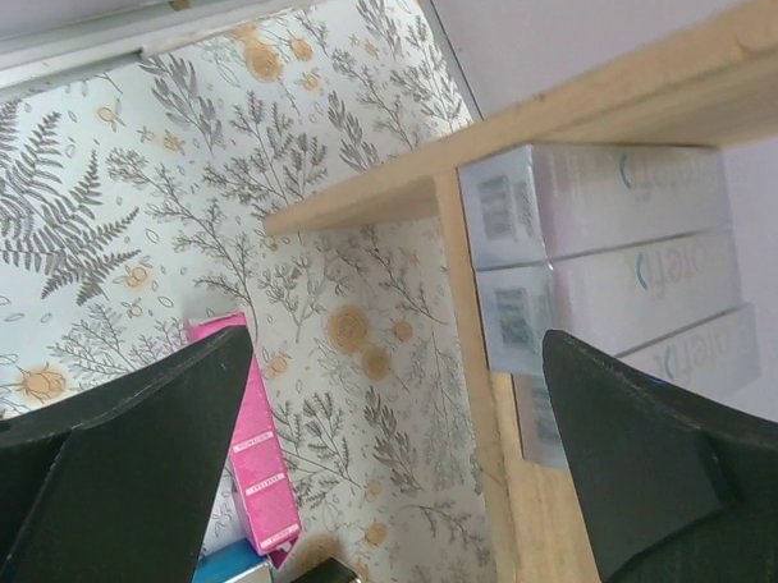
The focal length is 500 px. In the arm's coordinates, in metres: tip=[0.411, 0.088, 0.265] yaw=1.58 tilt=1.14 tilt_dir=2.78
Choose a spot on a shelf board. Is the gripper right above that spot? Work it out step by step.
Shelf board: pixel (732, 78)
Spot straight below the gripper: (178, 345)
Error right in the image ≈ 0.057 m
Error up in the image ≈ 0.070 m
Image right, in the arm's axes = (cos(yaw), sin(yaw)) = (cos(1.58), sin(1.58)) = (-0.009, 1.000)
Image up, in the arm's axes = (-sin(yaw), cos(yaw)) = (-1.000, -0.009)
Move = error right * image right + error up * image up = 0.057 * (-0.009, 1.000) + 0.070 * (-1.000, -0.009) = (-0.071, 0.056) m
Goal = tip + move = (0.411, 0.088) + (-0.071, 0.056) = (0.340, 0.144) m
Length of the move = sqrt((-0.071)^2 + 0.056^2) = 0.090 m
Lined up (within 0.02 m)? 0.090 >= 0.02, so no
